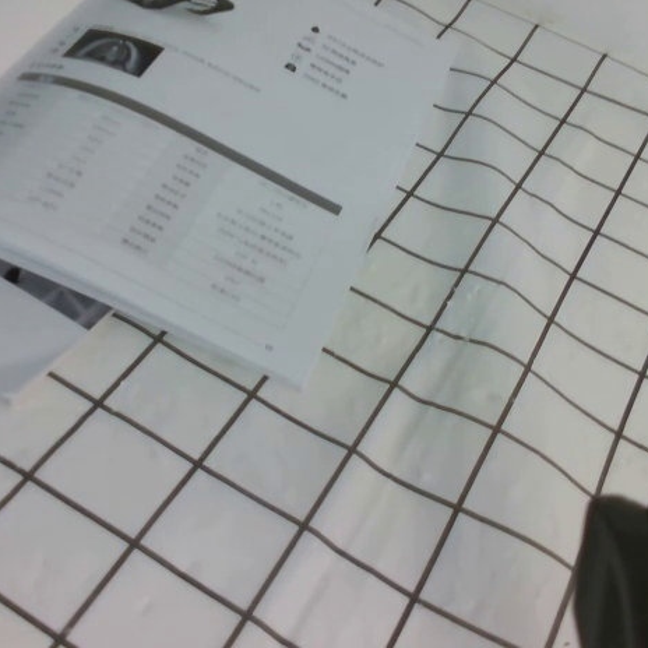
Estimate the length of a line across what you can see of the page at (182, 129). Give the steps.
Real size: about 19.9 cm
Endpoints: (27, 65), (379, 210)
Apparent size = sqrt((379 - 27)^2 + (210 - 65)^2) = 381 px
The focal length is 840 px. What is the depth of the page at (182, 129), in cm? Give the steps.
Depth = focal length * real size / apparent size = 840 * 19.9 / 381 = 43.9 cm
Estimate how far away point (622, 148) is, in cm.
50.8
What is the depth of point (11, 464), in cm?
32.2
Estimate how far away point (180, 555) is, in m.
0.312
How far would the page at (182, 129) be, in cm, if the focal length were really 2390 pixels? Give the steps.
Depth = focal length * real size / apparent size = 2390 * 19.9 / 381 = 124.8 cm
